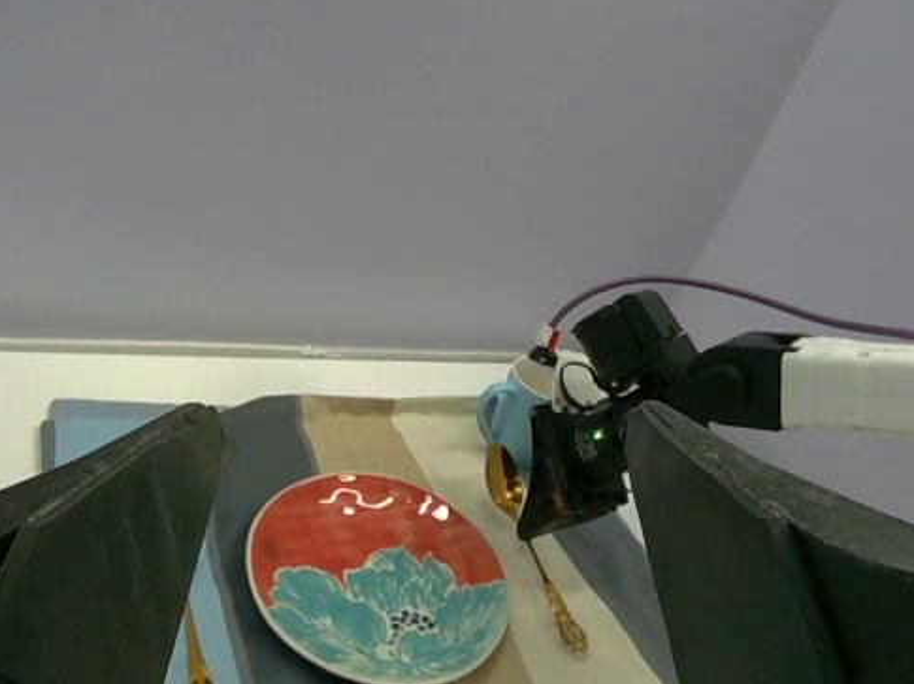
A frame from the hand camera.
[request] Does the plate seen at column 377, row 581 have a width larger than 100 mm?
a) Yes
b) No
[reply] a)
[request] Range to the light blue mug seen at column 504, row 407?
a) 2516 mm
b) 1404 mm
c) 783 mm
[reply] c)
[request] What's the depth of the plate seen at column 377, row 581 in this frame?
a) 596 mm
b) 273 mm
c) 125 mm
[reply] a)
